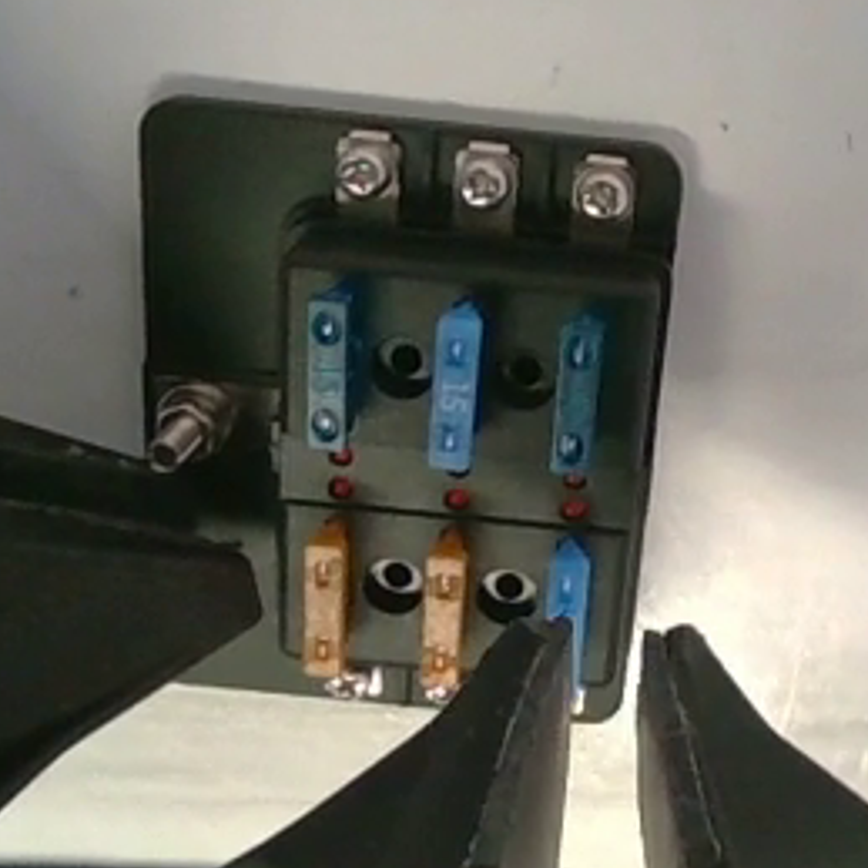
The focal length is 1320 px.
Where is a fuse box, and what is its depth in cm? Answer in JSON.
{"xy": [450, 430], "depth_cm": 16.8}
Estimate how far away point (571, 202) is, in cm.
17.4
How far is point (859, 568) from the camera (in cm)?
19.7
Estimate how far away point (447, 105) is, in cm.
17.3
